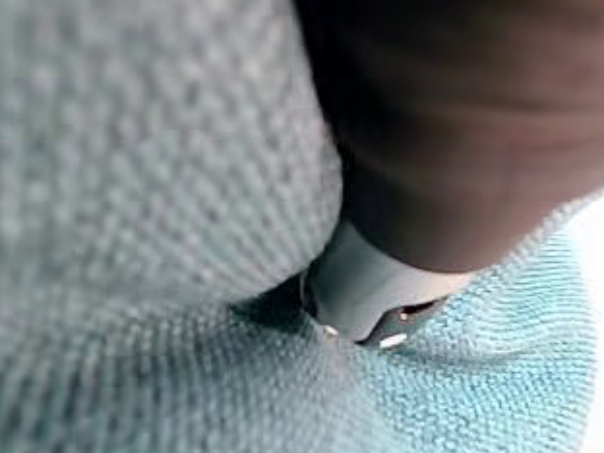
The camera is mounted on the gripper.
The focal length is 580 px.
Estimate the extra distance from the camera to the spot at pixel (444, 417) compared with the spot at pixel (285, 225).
2.6 cm
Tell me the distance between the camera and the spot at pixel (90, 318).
6.2 cm
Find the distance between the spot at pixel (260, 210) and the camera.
7.3 cm
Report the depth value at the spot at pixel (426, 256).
7.8 cm
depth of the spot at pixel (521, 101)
6.1 cm
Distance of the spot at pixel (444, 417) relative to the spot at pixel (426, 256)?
4.0 cm
